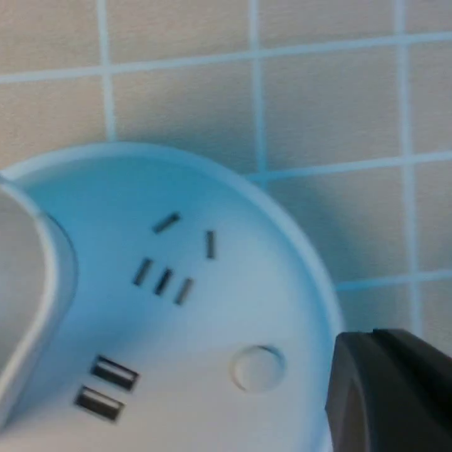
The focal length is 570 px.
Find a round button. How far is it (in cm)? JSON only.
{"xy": [257, 369], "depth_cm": 15.2}
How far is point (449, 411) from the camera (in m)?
0.09
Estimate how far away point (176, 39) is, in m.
0.18
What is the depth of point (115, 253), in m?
0.15
